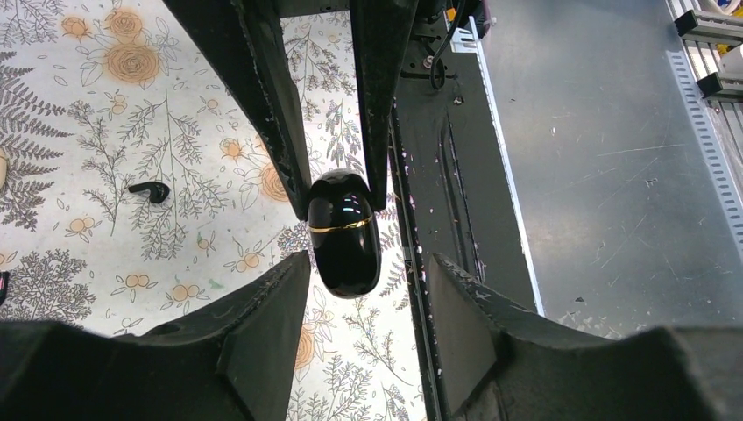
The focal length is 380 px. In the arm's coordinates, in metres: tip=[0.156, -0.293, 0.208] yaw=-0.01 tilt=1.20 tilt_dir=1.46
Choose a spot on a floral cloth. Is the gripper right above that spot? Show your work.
Floral cloth: pixel (122, 116)
Where the gripper would land: (367, 261)
Gap right in the image ~ -0.173 m
Gap up in the image ~ 0.152 m
Image right, in the arm's axes = (cos(yaw), sin(yaw)) = (cos(-0.01), sin(-0.01)) = (1.000, -0.010)
Image up, in the arm's axes = (-sin(yaw), cos(yaw)) = (0.010, 1.000)
Move = gap right * image right + gap up * image up = -0.173 * (1.000, -0.010) + 0.152 * (0.010, 1.000) = (-0.171, 0.154) m
Target = tip + move = (0.156, -0.293) + (-0.171, 0.154) = (-0.015, -0.139) m
Distance to move = sqrt((-0.171)**2 + 0.154**2) = 0.230 m
Lined up (within 0.02 m)? 0.230 >= 0.02, so no
